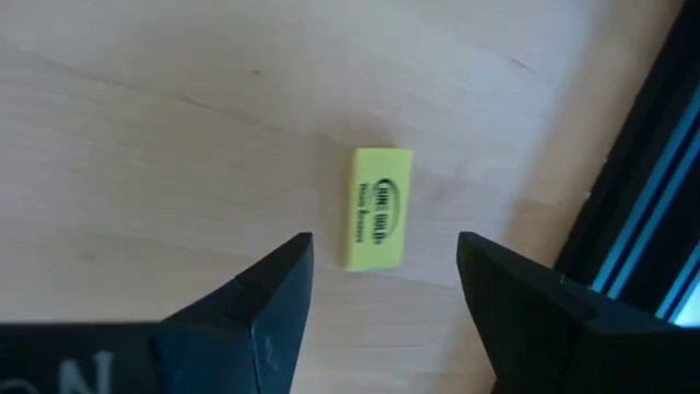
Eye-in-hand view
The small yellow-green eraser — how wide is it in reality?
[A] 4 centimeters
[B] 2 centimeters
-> [B] 2 centimeters
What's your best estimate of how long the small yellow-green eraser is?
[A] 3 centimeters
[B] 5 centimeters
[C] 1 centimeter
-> [B] 5 centimeters
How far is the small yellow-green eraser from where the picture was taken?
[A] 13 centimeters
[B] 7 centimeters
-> [A] 13 centimeters
